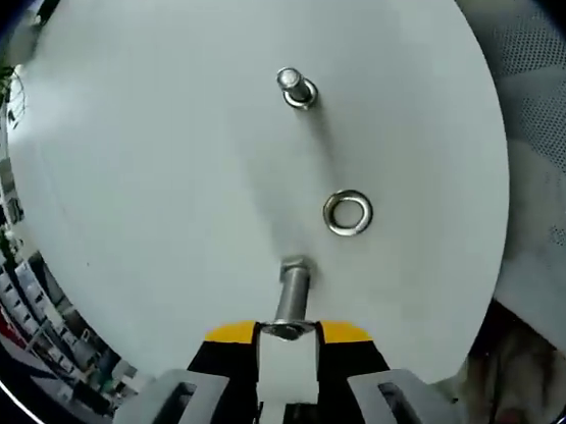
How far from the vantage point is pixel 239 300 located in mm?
211

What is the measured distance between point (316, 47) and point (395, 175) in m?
0.101

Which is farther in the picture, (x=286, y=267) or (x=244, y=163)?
(x=286, y=267)

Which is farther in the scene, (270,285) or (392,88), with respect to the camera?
(270,285)

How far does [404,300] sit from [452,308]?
80mm

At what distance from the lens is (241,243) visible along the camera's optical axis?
178 millimetres

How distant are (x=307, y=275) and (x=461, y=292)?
0.588 ft

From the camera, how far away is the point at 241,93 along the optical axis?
129 mm

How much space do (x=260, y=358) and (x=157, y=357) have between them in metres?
0.350

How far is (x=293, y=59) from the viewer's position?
0.114m

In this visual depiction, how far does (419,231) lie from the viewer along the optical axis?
147mm

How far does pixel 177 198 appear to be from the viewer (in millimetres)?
171

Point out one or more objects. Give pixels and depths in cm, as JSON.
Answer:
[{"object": "washer", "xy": [348, 212], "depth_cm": 15.1}, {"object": "stud", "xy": [297, 89], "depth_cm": 10.1}, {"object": "short metal rod", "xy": [292, 289], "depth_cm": 15.1}, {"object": "white counter", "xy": [149, 182], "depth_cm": 17.0}]

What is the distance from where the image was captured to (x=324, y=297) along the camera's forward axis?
190 millimetres

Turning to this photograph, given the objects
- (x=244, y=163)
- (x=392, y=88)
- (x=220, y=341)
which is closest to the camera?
(x=220, y=341)

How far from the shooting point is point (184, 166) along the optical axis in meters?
0.158

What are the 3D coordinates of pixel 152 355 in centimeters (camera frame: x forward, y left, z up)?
(39.4, 34.6, -36.7)

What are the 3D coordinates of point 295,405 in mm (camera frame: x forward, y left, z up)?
(368, -29, -468)
